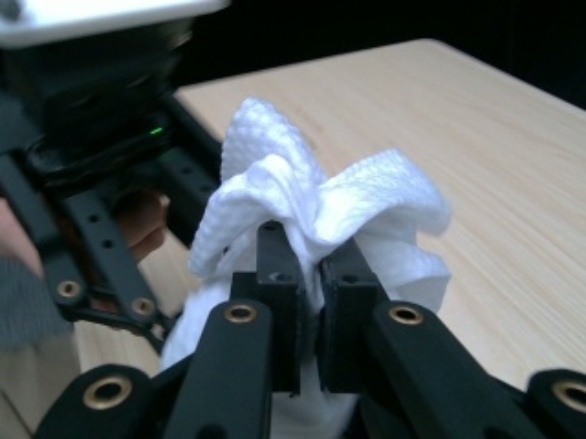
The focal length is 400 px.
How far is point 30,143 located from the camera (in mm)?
123

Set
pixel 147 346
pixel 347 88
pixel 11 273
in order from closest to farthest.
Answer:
pixel 147 346
pixel 347 88
pixel 11 273

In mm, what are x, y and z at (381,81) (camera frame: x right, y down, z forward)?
(121, -190, 556)

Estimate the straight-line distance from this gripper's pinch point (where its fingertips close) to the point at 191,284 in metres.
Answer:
0.201

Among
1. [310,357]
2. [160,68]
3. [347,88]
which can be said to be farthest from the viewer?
[347,88]

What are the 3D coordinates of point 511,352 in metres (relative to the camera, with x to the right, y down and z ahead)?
(0.142, 0.086, 0.270)

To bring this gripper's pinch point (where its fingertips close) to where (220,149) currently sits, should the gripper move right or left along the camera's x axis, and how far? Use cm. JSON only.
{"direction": "left", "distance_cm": 2.8}

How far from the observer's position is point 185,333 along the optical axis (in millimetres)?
84

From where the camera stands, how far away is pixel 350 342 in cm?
7.7

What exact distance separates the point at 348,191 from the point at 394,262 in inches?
1.02

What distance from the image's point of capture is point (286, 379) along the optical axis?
78 mm

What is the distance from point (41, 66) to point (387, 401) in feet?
0.368

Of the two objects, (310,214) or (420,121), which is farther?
(420,121)

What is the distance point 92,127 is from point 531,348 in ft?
0.952

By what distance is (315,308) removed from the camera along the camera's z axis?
8.7 centimetres

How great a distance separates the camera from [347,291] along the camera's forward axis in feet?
0.245

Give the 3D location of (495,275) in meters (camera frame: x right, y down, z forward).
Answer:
(0.154, 0.043, 0.317)

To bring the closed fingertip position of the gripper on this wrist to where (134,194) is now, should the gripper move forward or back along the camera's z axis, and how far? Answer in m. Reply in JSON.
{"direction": "forward", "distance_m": 0.059}

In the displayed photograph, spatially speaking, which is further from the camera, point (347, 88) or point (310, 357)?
point (347, 88)

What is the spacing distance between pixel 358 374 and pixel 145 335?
73 mm

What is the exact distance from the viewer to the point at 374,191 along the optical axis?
97 millimetres

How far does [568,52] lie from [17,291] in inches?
78.77

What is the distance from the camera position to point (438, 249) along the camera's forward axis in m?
0.334

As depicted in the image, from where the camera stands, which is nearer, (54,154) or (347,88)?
(54,154)

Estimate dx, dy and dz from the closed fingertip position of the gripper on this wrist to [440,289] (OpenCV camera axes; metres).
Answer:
(0.043, 0.014, 0.005)

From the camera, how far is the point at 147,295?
0.391 ft

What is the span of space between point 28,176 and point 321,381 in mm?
115
